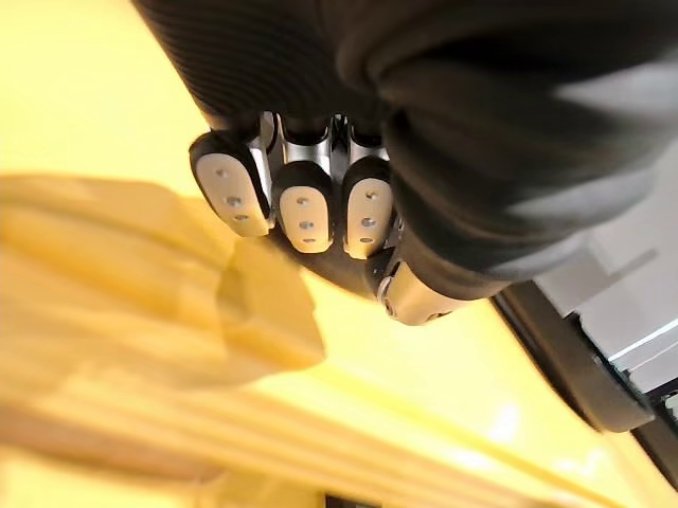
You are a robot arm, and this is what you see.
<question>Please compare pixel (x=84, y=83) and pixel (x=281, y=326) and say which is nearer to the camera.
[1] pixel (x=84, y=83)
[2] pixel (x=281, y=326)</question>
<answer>2</answer>
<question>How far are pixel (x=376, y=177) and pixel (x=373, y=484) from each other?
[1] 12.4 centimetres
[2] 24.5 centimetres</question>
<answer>1</answer>
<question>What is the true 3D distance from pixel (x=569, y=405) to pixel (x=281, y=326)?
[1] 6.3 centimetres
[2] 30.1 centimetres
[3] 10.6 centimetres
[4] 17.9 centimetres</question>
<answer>2</answer>
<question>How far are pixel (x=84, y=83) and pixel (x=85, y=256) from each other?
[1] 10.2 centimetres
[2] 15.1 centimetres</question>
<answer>1</answer>
